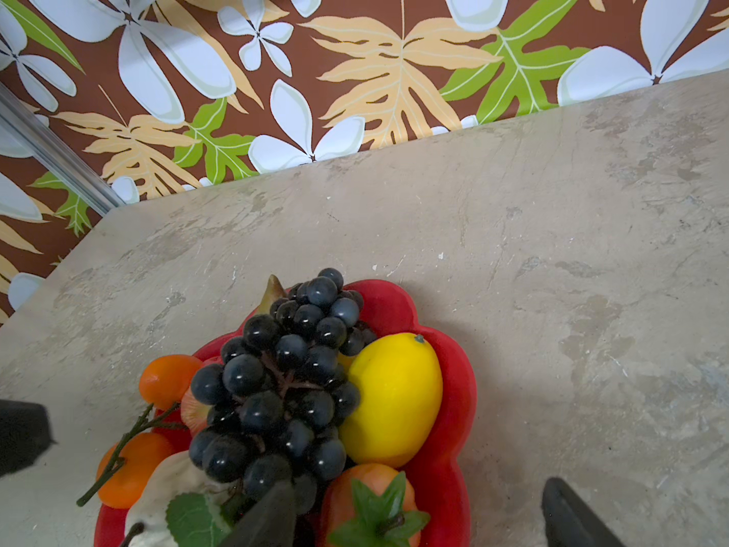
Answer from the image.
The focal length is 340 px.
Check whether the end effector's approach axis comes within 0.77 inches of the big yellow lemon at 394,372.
no
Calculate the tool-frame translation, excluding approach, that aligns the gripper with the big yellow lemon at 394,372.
left 0.4 inches / down 1.4 inches
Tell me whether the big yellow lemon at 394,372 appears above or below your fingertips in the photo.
above
